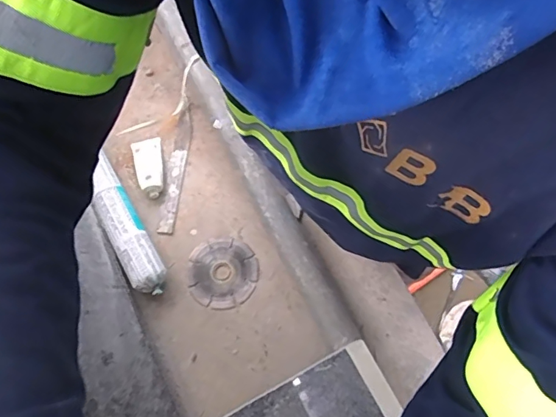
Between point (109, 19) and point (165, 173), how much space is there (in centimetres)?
51.1

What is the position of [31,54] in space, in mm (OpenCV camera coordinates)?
(-119, -75, 237)

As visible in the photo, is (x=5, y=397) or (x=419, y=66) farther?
(x=5, y=397)

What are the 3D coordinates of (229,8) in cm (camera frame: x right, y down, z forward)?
(-2.0, -8.5, 20.1)

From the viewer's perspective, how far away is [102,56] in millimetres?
258

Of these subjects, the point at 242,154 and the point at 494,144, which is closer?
the point at 494,144

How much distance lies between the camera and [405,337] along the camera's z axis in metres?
0.672

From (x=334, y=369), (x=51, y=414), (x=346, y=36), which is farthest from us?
(x=334, y=369)

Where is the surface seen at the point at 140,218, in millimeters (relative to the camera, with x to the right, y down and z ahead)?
(-205, 15, 724)

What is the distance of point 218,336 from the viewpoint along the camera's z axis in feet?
2.257

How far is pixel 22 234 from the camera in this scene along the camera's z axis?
0.833ft

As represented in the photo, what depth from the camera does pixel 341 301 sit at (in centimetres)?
66.5

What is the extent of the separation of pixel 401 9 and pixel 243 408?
0.572m

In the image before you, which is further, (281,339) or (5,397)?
(281,339)

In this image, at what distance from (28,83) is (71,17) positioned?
0.142 ft

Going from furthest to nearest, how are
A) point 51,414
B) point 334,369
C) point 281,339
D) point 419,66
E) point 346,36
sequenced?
point 281,339
point 334,369
point 51,414
point 346,36
point 419,66

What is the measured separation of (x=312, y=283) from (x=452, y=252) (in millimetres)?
314

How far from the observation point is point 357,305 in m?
0.689

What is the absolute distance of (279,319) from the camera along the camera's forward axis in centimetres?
68.7

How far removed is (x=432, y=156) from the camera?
25.1 centimetres

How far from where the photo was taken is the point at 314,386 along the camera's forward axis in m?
0.608

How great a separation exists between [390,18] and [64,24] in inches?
6.05

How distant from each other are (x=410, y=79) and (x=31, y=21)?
177 millimetres
